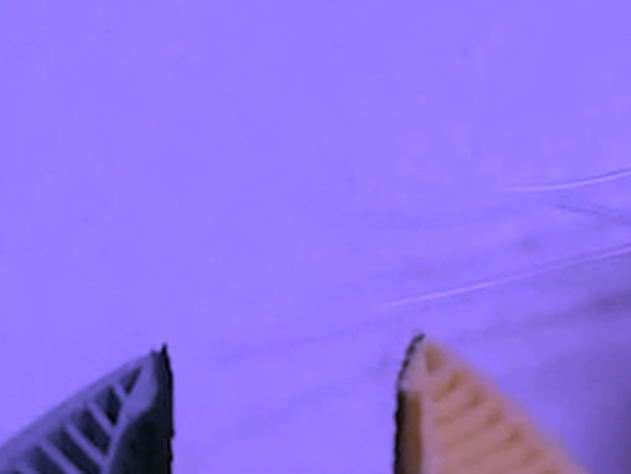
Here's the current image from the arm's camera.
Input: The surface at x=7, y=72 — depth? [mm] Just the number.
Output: 314
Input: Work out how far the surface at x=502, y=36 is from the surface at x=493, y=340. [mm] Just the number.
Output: 108
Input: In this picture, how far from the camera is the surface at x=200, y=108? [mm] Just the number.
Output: 295
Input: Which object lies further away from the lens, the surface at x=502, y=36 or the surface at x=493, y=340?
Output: surface at x=502, y=36
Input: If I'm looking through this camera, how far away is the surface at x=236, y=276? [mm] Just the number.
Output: 254
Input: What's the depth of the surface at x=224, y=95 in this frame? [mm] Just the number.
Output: 299
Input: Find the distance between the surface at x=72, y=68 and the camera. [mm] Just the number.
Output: 312
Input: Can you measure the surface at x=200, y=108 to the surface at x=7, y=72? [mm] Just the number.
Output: 68
